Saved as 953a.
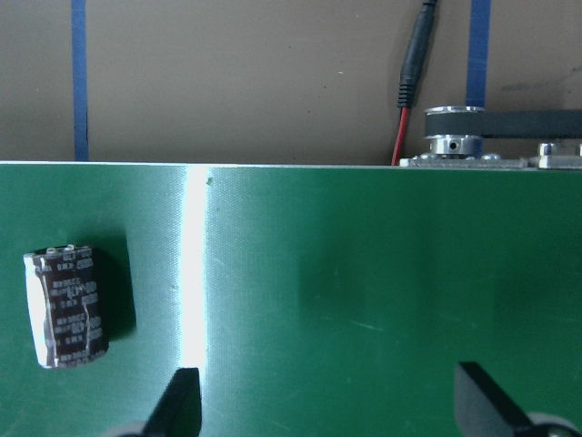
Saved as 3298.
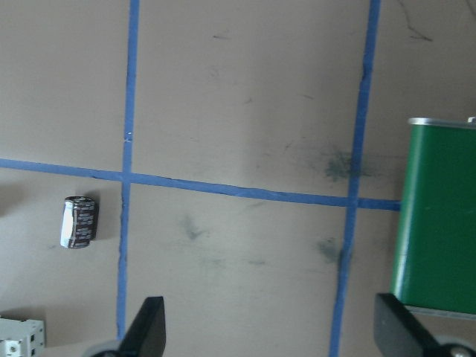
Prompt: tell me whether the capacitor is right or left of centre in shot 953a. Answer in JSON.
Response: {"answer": "left"}

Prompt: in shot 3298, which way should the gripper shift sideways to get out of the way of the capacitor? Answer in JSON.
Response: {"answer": "right"}

